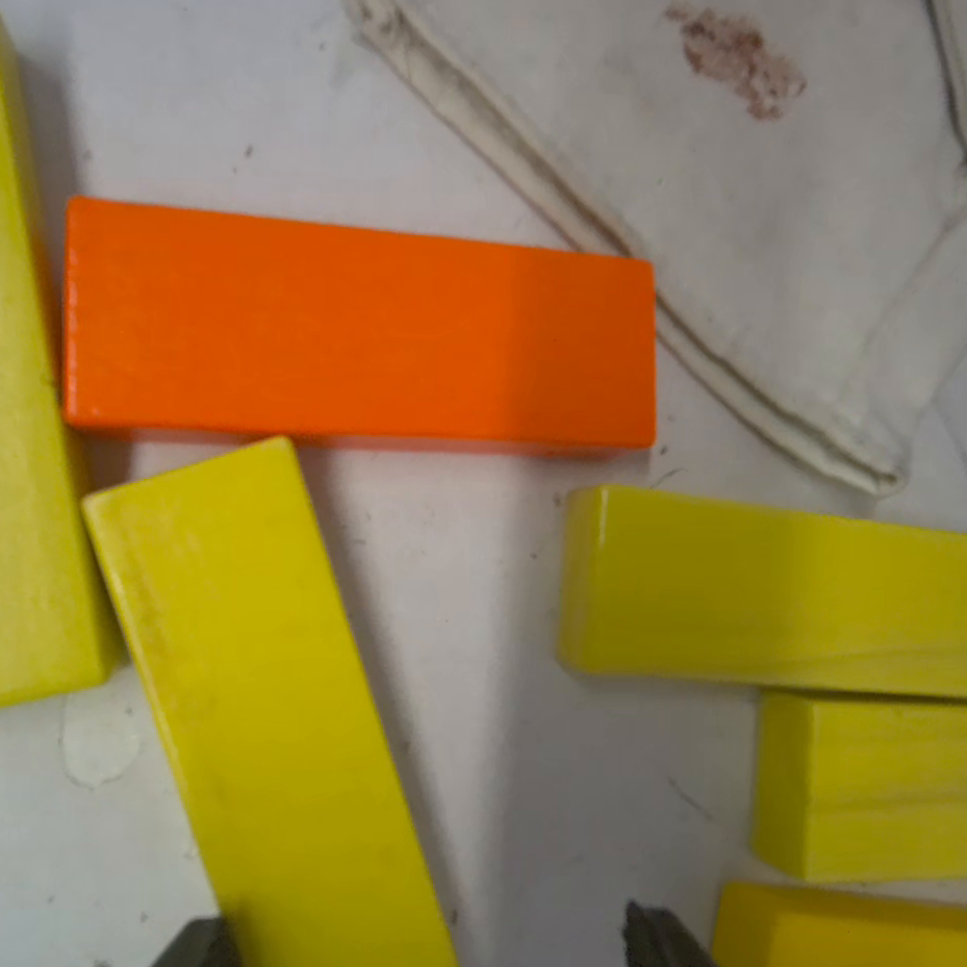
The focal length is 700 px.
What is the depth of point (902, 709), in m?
0.131
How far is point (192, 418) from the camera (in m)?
0.101
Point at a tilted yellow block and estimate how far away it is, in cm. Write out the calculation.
Position in the image: (270, 764)
Edges: (189, 817), (390, 750)
Apparent size = √((390 - 189)² + (817 - 750)²) = 212 px
Actual size ≈ 2.9 cm
Distance from the camera = focal length × actual size / apparent size = 700 × 2.9 / 212 = 9.6 cm
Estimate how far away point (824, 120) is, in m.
0.142
